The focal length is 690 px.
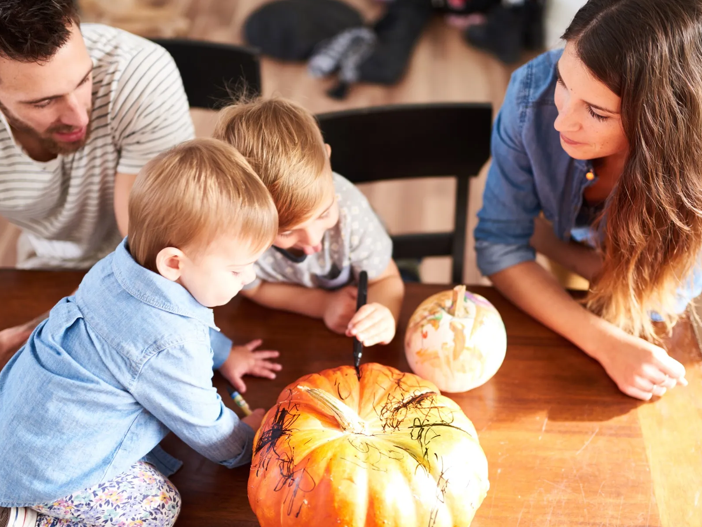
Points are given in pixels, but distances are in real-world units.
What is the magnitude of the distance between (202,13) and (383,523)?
331 cm

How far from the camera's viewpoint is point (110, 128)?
1.35 metres

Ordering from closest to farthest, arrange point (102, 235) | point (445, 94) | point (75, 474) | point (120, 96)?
point (75, 474) → point (120, 96) → point (102, 235) → point (445, 94)

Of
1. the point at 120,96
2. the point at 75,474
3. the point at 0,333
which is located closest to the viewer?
the point at 75,474

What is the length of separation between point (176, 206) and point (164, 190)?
3cm

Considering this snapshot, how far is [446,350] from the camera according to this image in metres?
1.02

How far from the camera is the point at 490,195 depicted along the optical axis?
130 cm

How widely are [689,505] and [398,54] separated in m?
2.61

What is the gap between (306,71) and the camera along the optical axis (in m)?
3.21

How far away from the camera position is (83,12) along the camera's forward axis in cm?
341

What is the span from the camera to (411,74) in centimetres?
321

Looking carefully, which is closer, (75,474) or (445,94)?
(75,474)

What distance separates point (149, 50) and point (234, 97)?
19 cm

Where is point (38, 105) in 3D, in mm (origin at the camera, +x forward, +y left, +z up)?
(1143, 524, 265)

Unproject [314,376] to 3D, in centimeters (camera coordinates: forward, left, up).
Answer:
(96, 5, -16)

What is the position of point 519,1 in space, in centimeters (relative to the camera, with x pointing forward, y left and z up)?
(327, -79, 123)

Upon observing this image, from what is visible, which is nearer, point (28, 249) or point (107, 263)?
point (107, 263)

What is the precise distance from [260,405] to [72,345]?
30cm

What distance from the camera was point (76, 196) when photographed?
1410mm

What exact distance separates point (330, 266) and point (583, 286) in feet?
2.46

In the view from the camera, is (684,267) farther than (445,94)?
No

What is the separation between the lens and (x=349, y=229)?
121 centimetres

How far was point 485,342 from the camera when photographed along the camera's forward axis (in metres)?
1.02
